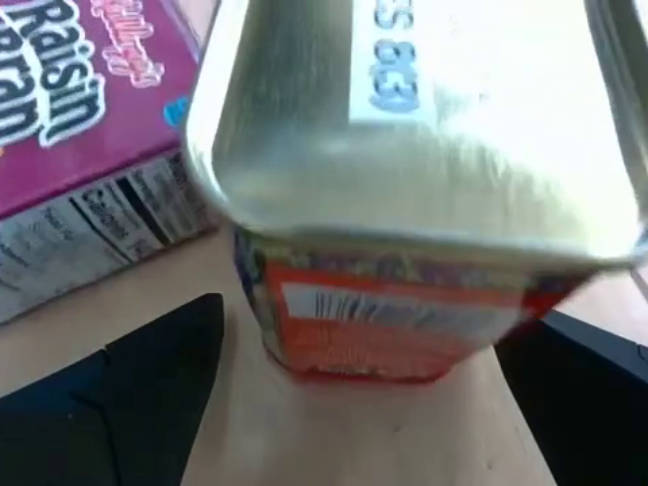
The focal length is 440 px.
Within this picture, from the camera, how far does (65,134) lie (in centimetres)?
9.0

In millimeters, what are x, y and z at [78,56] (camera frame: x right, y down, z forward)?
(-56, -43, 100)

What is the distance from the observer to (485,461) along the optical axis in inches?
4.06

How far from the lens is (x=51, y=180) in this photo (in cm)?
8.5

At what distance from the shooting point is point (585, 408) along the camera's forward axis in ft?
0.246

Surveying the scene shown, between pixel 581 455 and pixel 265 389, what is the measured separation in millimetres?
68

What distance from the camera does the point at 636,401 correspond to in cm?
6.4

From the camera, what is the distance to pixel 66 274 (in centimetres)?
10.5

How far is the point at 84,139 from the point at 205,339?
0.048m

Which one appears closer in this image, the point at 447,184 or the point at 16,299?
the point at 447,184

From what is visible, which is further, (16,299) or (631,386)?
(16,299)

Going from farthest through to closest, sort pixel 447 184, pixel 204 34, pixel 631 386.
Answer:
pixel 204 34 > pixel 631 386 > pixel 447 184

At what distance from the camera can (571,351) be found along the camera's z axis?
78 millimetres

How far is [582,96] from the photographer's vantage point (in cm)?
5.0

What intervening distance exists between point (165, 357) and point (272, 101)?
0.049m

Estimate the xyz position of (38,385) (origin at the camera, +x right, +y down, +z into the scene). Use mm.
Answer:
(-41, 20, 63)

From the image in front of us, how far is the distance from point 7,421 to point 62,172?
0.188 ft
